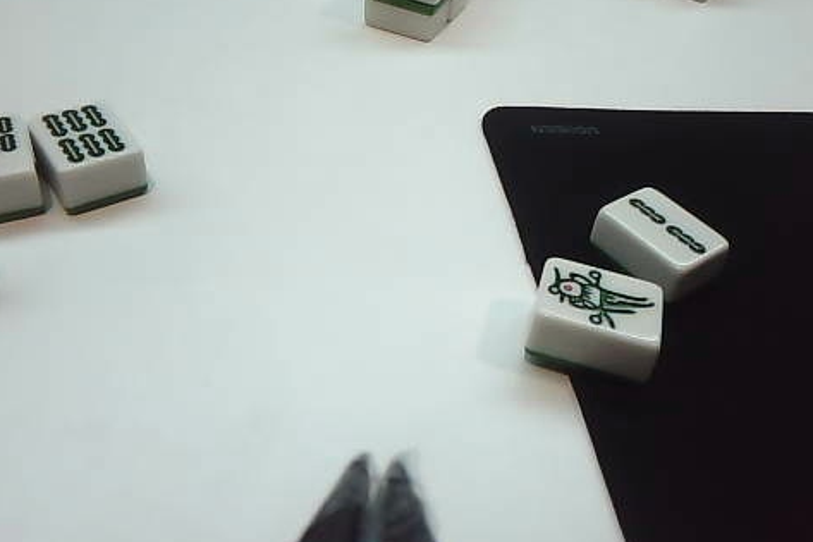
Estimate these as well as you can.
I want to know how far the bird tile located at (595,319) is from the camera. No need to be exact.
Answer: Approximately 26cm.
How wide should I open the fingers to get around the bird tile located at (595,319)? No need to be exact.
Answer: roughly 4cm
